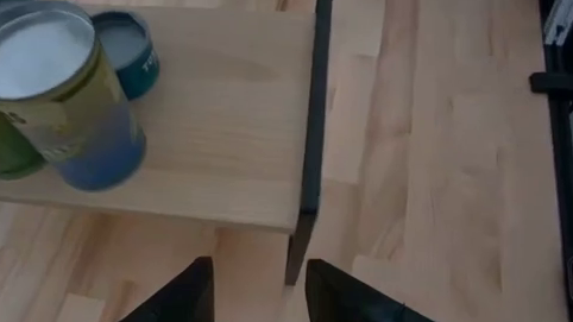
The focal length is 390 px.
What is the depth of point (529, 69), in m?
0.47
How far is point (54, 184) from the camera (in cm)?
27.3
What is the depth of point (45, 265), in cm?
40.7
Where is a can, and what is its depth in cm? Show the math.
Pixel: (37, 68)
Endpoints: (23, 131), (102, 53)
Size in the image = √((102 − 23)² + (131 − 53)²) = 111 px
True size ≈ 5.8 cm
Depth = focal length × true size ÷ size in the image = 390 × 5.8 ÷ 111 = 20.4 cm
